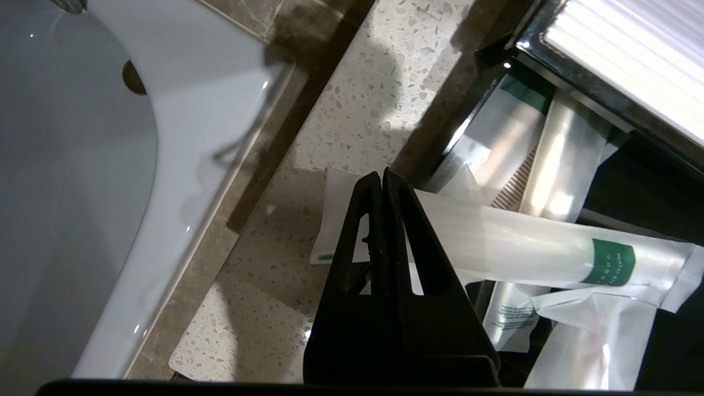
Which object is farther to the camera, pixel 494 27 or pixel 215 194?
pixel 215 194

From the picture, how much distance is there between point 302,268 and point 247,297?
42 mm

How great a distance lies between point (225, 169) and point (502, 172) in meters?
0.356

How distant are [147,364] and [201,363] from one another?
1.333ft

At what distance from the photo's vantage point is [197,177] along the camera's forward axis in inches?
17.83

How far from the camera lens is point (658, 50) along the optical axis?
0.398 ft

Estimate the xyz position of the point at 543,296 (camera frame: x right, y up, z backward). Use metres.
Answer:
(0.096, -0.046, -0.178)

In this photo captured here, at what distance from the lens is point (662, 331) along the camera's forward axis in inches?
7.85

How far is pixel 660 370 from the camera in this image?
0.204m

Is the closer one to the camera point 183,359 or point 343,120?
point 343,120

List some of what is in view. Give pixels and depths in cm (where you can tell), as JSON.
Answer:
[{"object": "flat pouch", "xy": [583, 341], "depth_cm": 17.8}, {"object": "green band", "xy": [526, 92]}]

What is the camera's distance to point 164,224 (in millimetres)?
479

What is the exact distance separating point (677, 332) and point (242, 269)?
25.5cm

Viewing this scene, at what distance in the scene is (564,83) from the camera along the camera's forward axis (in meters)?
0.132

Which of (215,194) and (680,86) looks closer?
(680,86)

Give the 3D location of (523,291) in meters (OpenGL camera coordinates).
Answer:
(0.087, -0.044, -0.179)

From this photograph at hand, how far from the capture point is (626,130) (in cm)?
13.8

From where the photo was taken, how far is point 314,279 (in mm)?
225
